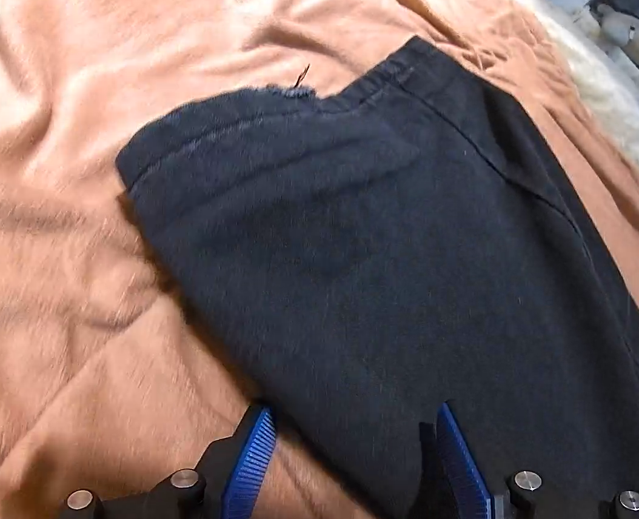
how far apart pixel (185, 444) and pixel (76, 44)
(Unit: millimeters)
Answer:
About 180 millimeters.
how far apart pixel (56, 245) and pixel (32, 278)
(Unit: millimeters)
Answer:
About 13 millimeters.
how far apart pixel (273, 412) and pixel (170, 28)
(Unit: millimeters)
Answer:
About 190 millimeters.
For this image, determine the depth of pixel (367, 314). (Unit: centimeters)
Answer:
About 12.3 centimeters.
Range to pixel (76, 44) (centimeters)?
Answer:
About 13.0 centimeters.
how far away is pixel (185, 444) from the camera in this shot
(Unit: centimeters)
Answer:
About 8.9 centimeters.
